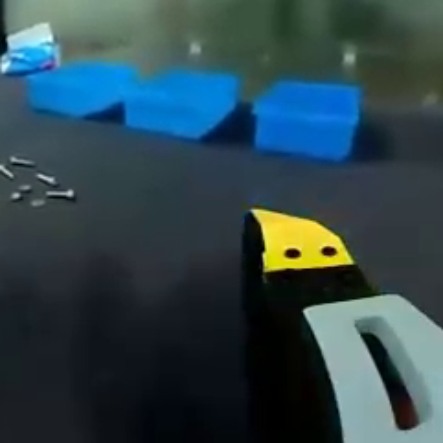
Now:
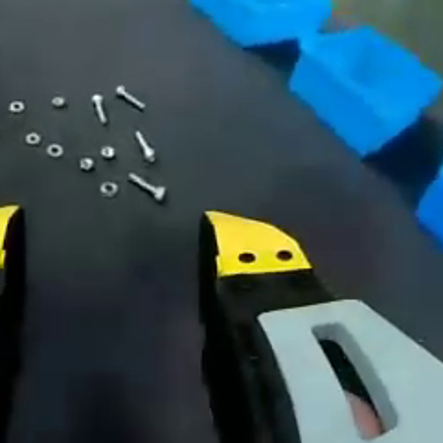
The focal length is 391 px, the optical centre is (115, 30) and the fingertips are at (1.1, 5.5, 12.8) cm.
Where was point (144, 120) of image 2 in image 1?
[38, 169]
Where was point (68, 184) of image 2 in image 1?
[9, 210]
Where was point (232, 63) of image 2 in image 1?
[79, 130]
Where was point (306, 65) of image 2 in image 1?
[133, 108]
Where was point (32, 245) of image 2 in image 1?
out of view
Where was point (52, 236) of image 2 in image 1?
[1, 246]
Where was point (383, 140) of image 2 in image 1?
[212, 124]
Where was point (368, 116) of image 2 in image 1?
[194, 114]
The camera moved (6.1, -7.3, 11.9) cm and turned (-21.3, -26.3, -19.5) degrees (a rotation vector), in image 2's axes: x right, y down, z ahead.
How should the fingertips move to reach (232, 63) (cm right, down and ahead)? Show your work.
Same point in image 1: (79, 130)
Lens distortion: small
Without the rotation = (79, 130) rotated by (21.3, 26.3, 19.5) degrees = (255, -2)
Shift in y = -2 − 63 = -65 px
Pixels from centre = -2 − 30 = -32 px
Depth = (focal length × move down − pixels from centre × move ahead) / shift = (391 × (-7.3) − (-32) × 11.9) / (-65) = (-2854.3 − (-380.8)) / (-65) = -2473.5 / (-65) = 38.1 cm
Right of the camera ≈ 11.8 cm
Down from the camera ≈ 3.3 cm
From the fingertips = (right, down, depth) − fingertips = (11.8, 3.3, 38.1) − (1.1, 5.5, 12.8) = (10.7, -2.2, 25.3) cm
Between the fingers? no
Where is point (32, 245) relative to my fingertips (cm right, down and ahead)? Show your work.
Same point in image 1: out of view, so can't triangulate
Depth ≈ 17.7 cm
Right of the camera ≈ -4.3 cm
Down from the camera ≈ 11.1 cm
From the fingertips = (right, down, depth) − fingertips = (-4.3, 11.1, 17.7) − (1.1, 5.5, 12.8) = (-5.4, 5.6, 4.9) cm
Between the fingers? no
